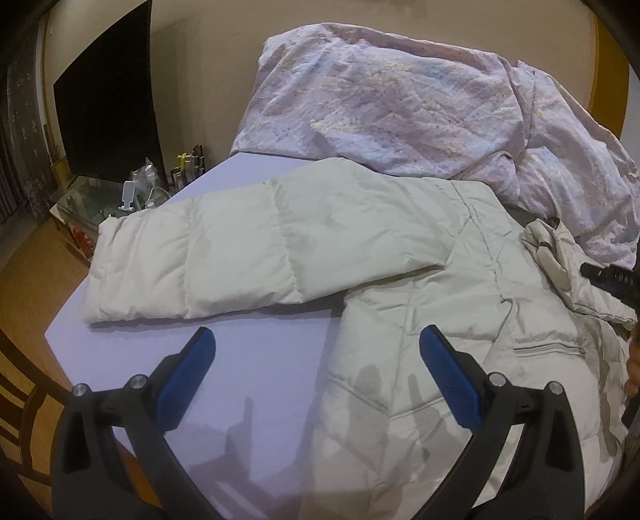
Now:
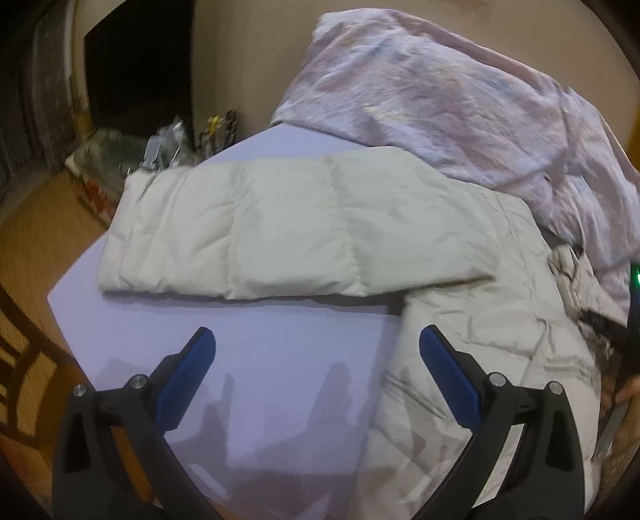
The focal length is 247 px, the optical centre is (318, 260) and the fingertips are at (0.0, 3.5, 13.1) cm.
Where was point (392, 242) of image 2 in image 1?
[325, 249]
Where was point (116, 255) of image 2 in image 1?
[96, 292]
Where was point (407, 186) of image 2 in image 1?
[343, 193]
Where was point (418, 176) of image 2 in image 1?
[356, 181]
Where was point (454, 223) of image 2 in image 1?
[391, 220]
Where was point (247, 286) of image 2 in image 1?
[199, 305]
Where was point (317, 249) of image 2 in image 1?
[256, 265]
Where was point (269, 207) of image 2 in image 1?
[217, 235]
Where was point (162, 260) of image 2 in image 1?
[131, 291]
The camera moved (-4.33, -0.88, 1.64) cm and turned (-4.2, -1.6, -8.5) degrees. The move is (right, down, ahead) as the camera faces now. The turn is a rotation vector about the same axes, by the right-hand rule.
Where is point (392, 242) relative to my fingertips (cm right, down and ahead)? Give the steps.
Match in image 1: (325, 249)
Lens distortion: small
Corrected for the turn = (325, 249) rotated by (4.2, 1.6, 8.5) degrees = (335, 232)
Parallax in x = 335 − 392 = -57 px
Pixels from centre = 335 − 318 = 17 px
Depth = (focal length × move right − pixels from centre × move ahead) ÷ parallax = (247 × (-4.33) − 17 × 1.64) ÷ (-57) = (-1069.51 − 27.88) ÷ (-57) = -1097.39 ÷ (-57) = 19.3 cm
Right of the camera ≈ 5.9 cm
Down from the camera ≈ -1.5 cm
Offset = (right, down, depth) − fingertips = (5.9, -1.5, 19.3) − (0.0, 3.5, 13.1) = (5.9, -5.0, 6.2) cm
Between the fingers? no
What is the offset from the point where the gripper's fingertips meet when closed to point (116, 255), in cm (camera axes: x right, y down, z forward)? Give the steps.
Match in image 1: (96, 292)
Lens distortion: too large to triangulate
Depth ≈ 14.5 cm
Right of the camera ≈ -15.9 cm
Down from the camera ≈ -0.5 cm
Offset = (right, down, depth) − fingertips = (-15.9, -0.5, 14.5) − (0.0, 3.5, 13.1) = (-15.9, -4.0, 1.4) cm
Between the fingers? no
